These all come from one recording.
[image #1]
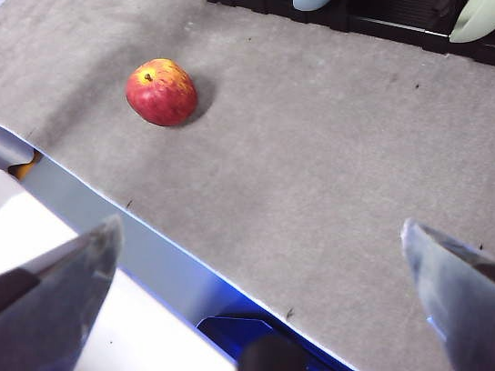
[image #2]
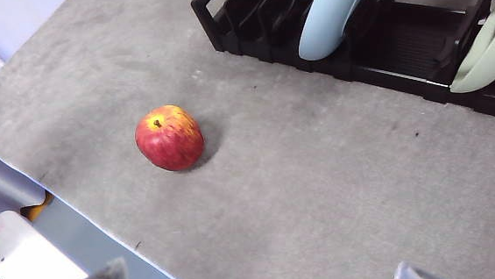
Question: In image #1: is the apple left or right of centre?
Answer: left

